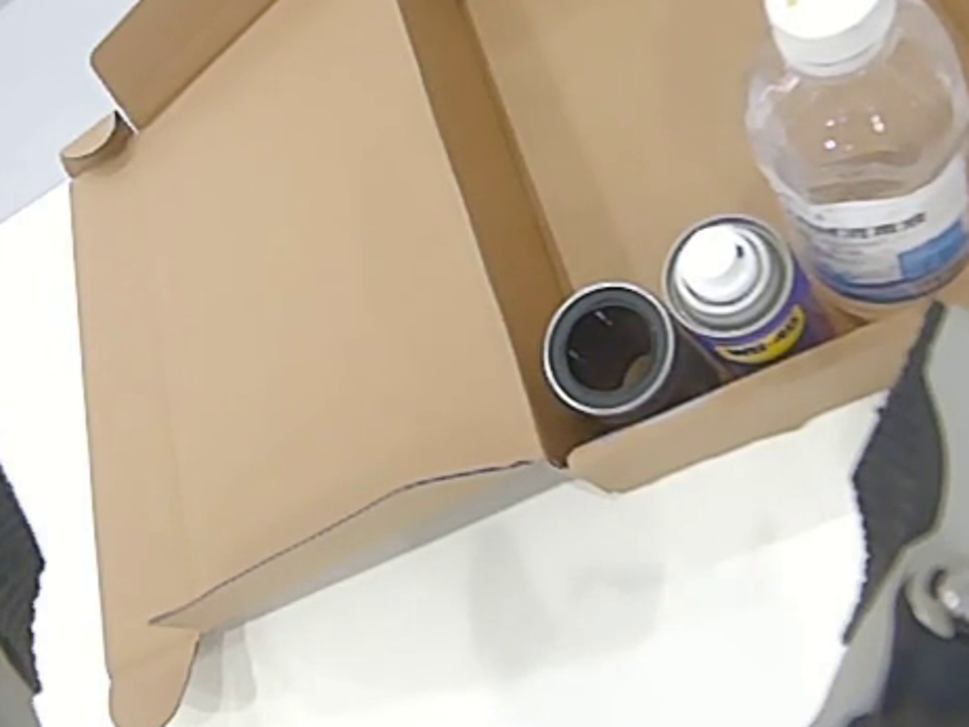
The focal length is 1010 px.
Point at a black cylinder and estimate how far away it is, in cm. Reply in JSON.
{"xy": [607, 348], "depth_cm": 37.8}
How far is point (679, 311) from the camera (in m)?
0.334
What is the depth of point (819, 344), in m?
0.367
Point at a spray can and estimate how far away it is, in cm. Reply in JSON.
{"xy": [737, 288], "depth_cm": 32.2}
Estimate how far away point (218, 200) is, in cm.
54.2
